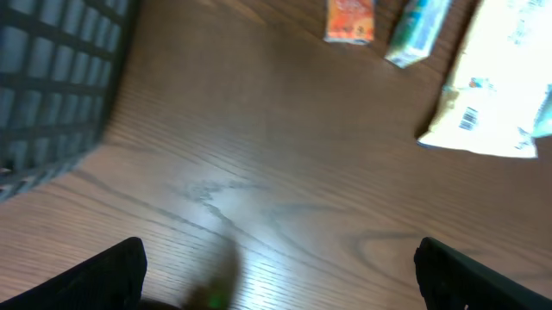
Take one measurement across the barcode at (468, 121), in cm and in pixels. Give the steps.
Physical span: about 2.4 cm
Edges: (466, 129), (473, 108)
Apparent span = sqrt((473 - 466)^2 + (129 - 108)^2) = 22 px
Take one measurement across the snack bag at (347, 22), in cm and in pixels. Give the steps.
Physical span: about 4.9 cm
Edges: (327, 22), (373, 22)
Apparent span = 373 - 327 = 46 px
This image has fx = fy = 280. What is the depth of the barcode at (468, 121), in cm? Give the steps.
Depth = focal length * physical span / apparent span = 280 * 2.4 / 22 = 30.5 cm
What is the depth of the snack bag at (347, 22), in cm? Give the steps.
Depth = focal length * physical span / apparent span = 280 * 4.9 / 46 = 29.8 cm
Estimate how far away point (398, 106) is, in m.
0.340
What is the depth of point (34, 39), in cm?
17.6
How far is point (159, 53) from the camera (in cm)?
32.2
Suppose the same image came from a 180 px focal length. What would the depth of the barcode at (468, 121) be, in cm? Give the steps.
Depth = focal length * physical span / apparent span = 180 * 2.4 / 22 = 19.6 cm
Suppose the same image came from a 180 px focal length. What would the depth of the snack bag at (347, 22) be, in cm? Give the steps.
Depth = focal length * physical span / apparent span = 180 * 4.9 / 46 = 19.2 cm
